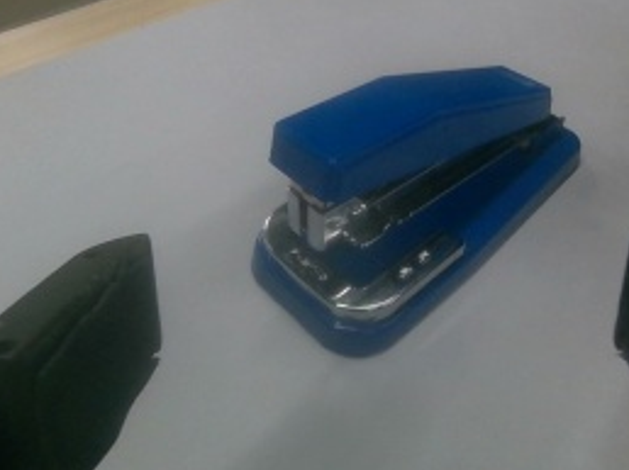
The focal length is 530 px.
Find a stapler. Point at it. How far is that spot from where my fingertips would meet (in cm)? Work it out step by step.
Where the fingertips would meet: pixel (382, 254), depth ≈ 11.2 cm
Stapler: pixel (425, 159), depth ≈ 14.9 cm
Forward = object depth - fingertip depth = 14.9 - 11.2 = 3.7 cm
Right of the fingertips ≈ 1.6 cm
Down from the fingertips ≈ -2.5 cm
Straight-line distance = √(forward² + right² + down²) = √(3.7² + 1.6² + (-2.5)²) = 4.7 cm
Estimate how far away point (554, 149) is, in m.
0.20
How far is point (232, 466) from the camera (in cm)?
13.3
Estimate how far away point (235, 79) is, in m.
0.26
